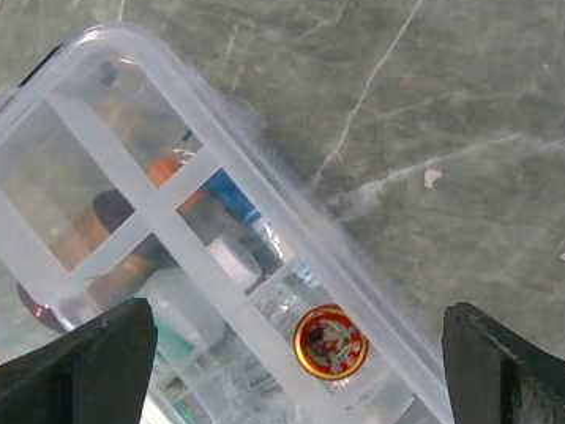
(1) Depth estimate for point <351, 339>, please. Use metres.
Solution: ~0.20 meters.
(2) Which is farther out, point <436, 320> or the small red-gold tin seen at <329, 342>?
Solution: Point <436, 320>.
(3) Estimate how far from the lens point <532, 96> is. Use metres.
Solution: ~0.30 meters.
